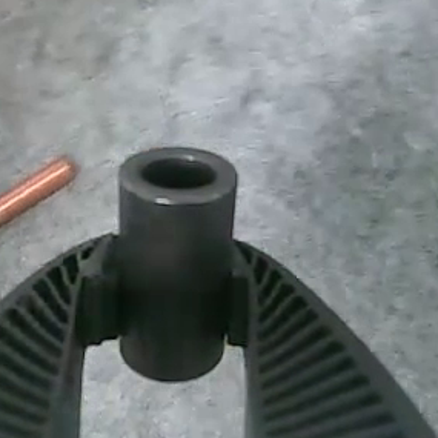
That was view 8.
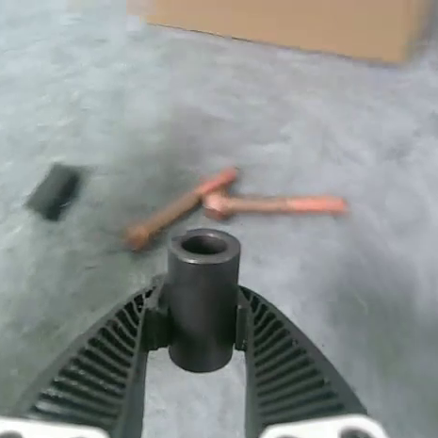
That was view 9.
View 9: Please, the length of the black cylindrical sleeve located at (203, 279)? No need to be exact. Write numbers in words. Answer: four centimetres
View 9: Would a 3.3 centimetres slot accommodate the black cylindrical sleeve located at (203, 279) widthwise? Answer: yes
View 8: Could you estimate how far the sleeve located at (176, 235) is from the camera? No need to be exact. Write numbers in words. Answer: eleven centimetres
